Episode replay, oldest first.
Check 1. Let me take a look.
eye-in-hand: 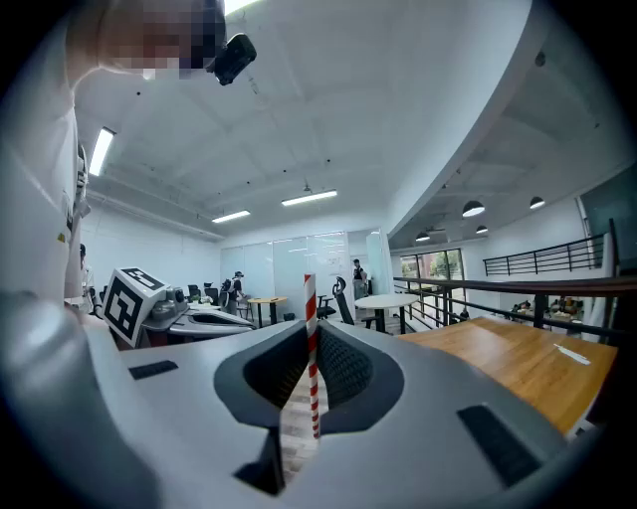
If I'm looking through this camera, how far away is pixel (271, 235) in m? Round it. 4.7 m.
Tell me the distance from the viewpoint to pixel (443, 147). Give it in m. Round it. 1.1 m.
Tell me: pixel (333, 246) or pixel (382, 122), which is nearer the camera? Pixel (382, 122).
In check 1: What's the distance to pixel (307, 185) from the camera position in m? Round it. 2.8 m.
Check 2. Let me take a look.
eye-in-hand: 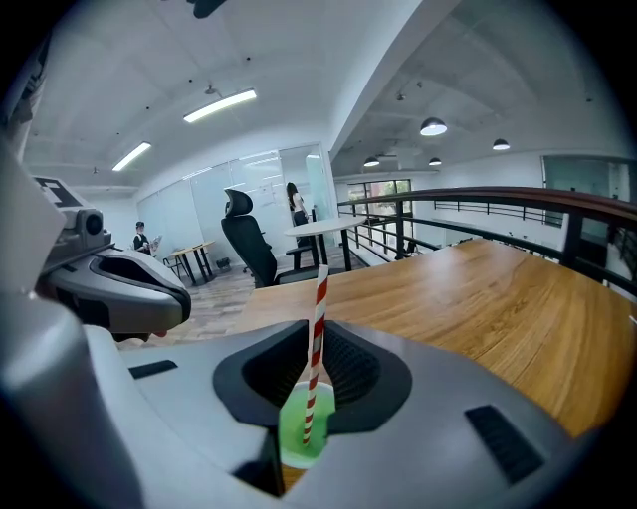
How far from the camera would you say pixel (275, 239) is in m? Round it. 3.4 m.
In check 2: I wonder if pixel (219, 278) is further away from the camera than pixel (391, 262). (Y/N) Y.
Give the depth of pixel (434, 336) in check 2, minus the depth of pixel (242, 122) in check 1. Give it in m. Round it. -1.8 m.
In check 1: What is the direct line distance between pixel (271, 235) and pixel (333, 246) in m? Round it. 2.0 m.
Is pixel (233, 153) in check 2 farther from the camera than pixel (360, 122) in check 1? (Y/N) Y.
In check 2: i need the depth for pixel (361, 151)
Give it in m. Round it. 5.0 m.
